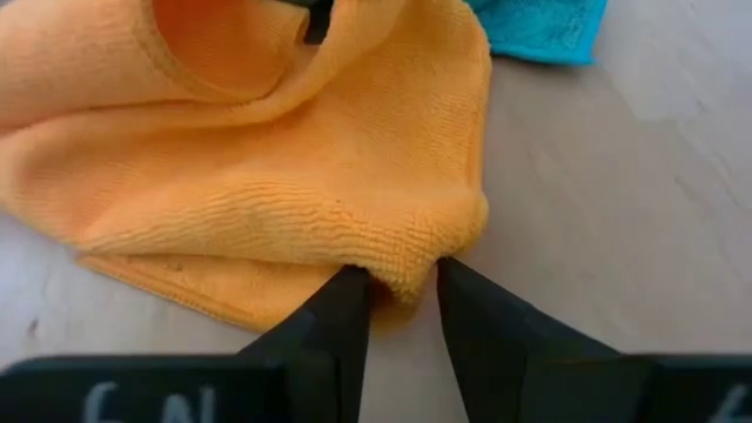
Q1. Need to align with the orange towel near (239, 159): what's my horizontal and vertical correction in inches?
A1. 2.4 inches left; 1.0 inches up.

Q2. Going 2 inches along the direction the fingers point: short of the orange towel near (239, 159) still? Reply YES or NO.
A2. NO.

